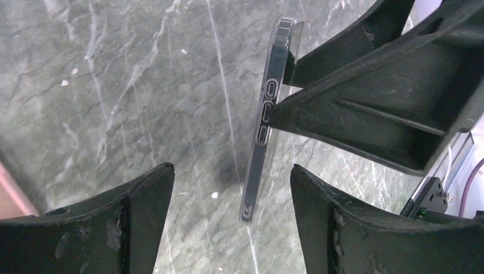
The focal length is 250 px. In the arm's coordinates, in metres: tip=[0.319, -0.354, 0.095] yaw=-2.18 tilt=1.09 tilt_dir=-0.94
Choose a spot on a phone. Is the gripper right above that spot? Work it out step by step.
Phone: at (283, 51)
Where the gripper would land: (189, 166)
Offset right in the picture ≈ 0.005 m
Offset up in the picture ≈ 0.057 m
Picture right, in the arm's axes = (cos(yaw), sin(yaw)) = (cos(-2.18), sin(-2.18)) = (-0.572, -0.820)
Picture up, in the arm's axes = (-sin(yaw), cos(yaw)) = (0.820, -0.572)
Move = offset right × picture right + offset up × picture up = 0.005 × (-0.572, -0.820) + 0.057 × (0.820, -0.572) = (0.044, -0.037) m
Target = tip + move = (0.319, -0.354) + (0.044, -0.037) = (0.363, -0.391) m
Distance to move = √(0.044² + (-0.037)²) = 0.057 m
Lined up (within 0.02 m)? 0.057 ≥ 0.02, so no
